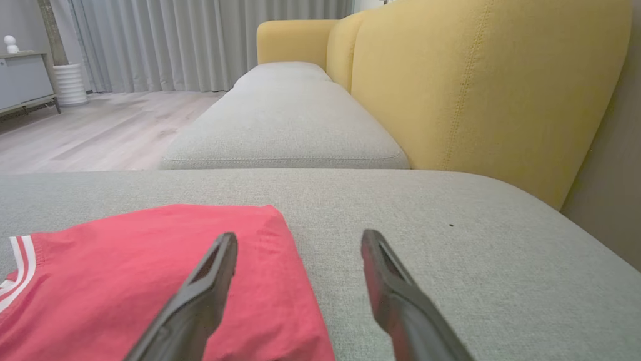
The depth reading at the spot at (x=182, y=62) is 3.45 m.
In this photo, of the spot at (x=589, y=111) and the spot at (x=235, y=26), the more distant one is the spot at (x=235, y=26).
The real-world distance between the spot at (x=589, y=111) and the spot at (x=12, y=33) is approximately 3.72 m.
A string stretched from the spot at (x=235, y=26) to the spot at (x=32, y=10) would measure 1.83 m.
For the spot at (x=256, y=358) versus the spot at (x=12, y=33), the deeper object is the spot at (x=12, y=33).
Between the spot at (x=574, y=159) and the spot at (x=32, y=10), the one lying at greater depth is the spot at (x=32, y=10).
